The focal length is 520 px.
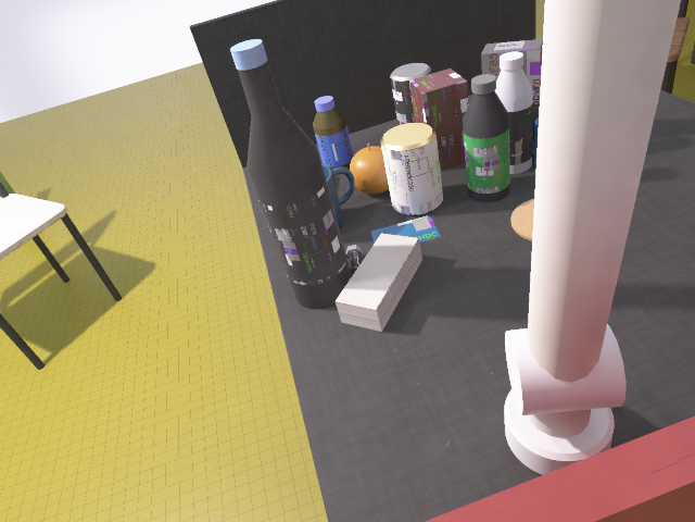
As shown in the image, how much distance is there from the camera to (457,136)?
2.593ft

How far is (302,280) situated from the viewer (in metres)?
0.603

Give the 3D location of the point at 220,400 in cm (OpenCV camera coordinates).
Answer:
(-39.9, 44.0, 164.3)

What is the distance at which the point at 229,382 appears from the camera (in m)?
1.695

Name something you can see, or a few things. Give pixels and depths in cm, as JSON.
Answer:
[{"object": "box", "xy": [442, 112], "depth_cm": 76.2}, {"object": "bottle", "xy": [518, 109], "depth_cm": 70.5}, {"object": "block", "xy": [379, 282], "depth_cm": 58.9}, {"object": "can", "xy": [413, 169], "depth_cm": 68.5}]

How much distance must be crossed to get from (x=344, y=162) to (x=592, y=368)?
587 mm

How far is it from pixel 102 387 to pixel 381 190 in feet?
4.787

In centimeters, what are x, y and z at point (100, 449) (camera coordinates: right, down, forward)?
(-75.5, 57.6, 159.4)

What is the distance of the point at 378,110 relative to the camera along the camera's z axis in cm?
119.1

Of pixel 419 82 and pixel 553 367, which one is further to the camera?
pixel 419 82

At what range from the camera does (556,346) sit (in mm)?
336

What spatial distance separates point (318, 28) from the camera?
1058 millimetres

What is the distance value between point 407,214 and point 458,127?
165 mm

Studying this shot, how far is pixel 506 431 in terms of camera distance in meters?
0.439

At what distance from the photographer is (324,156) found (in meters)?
0.863

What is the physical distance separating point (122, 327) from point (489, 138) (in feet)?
5.824

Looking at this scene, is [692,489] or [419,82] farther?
[419,82]
